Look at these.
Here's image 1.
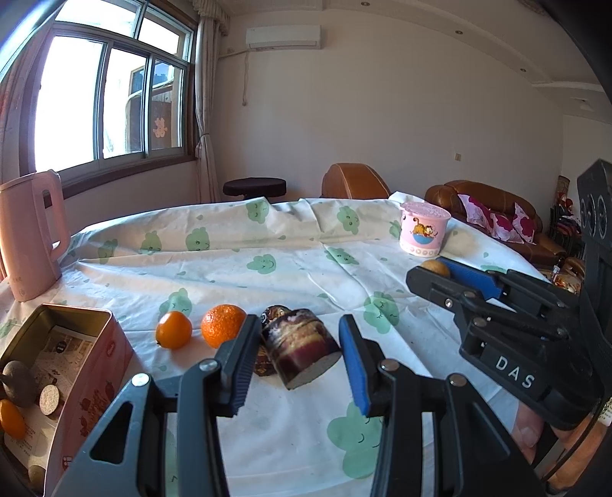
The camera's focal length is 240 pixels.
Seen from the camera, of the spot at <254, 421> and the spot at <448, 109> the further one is the spot at <448, 109>.
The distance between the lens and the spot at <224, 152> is 228 cm.
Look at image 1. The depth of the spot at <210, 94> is 175 cm.
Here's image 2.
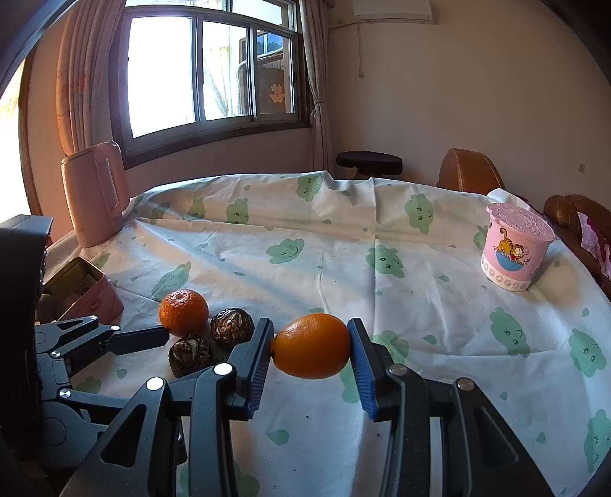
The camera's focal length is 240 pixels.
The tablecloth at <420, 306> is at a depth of 21 cm.
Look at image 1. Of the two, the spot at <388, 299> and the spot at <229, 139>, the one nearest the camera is the spot at <388, 299>.
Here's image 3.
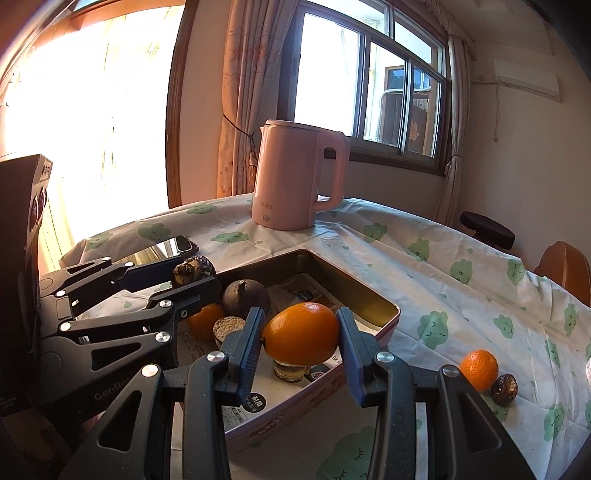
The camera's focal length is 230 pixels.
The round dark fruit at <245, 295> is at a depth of 20 cm.
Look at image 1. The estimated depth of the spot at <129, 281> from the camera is 28 cm.
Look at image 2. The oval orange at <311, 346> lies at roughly 10 cm from the camera.
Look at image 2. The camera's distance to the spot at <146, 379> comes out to 14 cm.
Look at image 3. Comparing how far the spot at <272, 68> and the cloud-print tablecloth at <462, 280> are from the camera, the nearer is the cloud-print tablecloth at <462, 280>.
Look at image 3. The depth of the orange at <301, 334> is 10 cm.
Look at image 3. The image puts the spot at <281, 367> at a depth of 16 cm.
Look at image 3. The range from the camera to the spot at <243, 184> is 98 cm.
